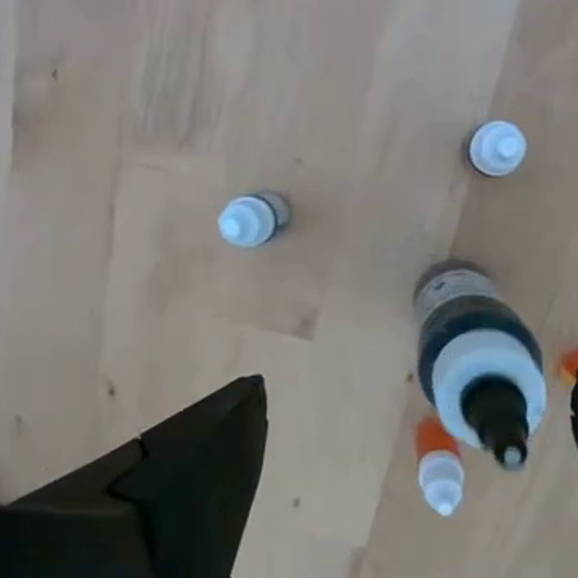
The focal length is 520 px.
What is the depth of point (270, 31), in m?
0.194
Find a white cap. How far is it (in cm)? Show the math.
Position in the image: (496, 143)
Opposite edges: (469, 148), (525, 148)
Span in the image = 525 - 469 = 56 px
Actual span: about 1.9 cm
Distance = focal length * actual span / span in the image = 520 * 1.9 / 56 = 17.6 cm
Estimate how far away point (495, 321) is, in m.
0.141
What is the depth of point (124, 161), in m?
0.212
